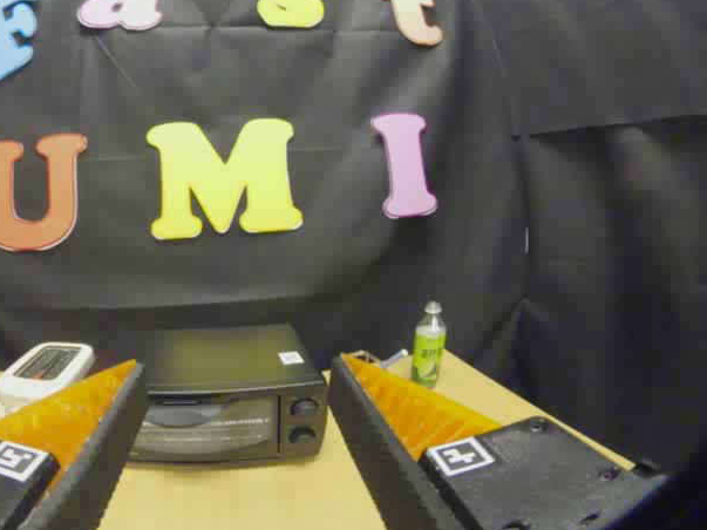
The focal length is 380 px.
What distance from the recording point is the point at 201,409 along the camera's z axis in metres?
0.413

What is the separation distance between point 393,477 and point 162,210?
81.9cm

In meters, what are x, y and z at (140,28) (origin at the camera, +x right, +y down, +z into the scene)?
(-0.497, -0.692, 0.683)

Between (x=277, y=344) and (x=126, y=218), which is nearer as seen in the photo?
(x=277, y=344)

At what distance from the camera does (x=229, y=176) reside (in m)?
0.819

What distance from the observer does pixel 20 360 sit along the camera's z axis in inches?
17.40

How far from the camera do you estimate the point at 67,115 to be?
640mm

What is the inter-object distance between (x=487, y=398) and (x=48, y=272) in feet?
3.218

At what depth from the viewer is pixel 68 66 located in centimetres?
61.8

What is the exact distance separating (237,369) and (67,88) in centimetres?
83.4

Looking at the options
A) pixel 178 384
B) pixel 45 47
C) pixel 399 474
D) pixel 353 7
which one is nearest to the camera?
pixel 399 474

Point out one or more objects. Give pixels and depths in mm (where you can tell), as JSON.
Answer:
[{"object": "white toaster", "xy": [47, 366], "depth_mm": 452}, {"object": "wooden table", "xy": [289, 514]}, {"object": "black toaster oven", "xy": [230, 391], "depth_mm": 434}, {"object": "green bottle", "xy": [428, 345], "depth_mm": 721}]

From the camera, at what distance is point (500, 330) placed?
1.161 metres

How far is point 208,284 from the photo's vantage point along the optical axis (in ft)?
2.614

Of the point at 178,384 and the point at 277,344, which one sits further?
the point at 277,344

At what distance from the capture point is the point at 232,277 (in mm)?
818

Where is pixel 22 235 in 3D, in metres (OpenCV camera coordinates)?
(-0.712, -0.057, 0.611)

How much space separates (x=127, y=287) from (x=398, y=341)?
0.698m
